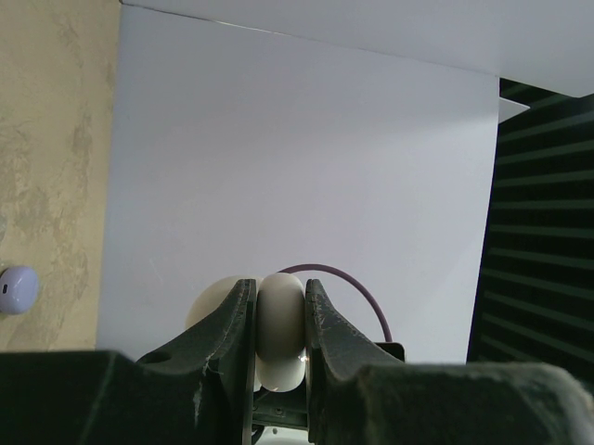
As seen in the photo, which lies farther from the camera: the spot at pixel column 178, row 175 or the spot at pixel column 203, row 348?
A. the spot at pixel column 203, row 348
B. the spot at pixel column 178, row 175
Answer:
B.
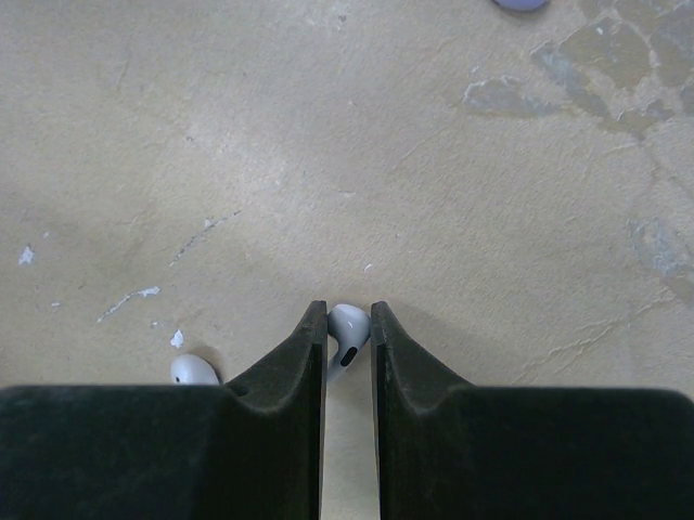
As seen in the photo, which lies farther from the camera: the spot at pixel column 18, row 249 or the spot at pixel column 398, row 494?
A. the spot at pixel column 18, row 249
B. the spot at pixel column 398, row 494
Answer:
A.
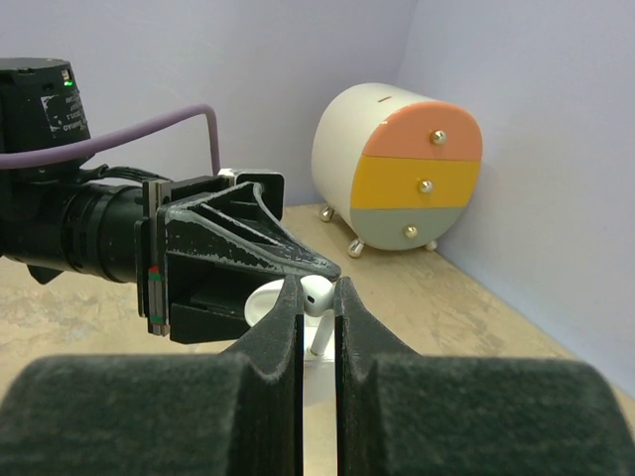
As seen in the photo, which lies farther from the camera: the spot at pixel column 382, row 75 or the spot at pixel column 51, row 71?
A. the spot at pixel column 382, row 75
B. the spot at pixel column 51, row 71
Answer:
A.
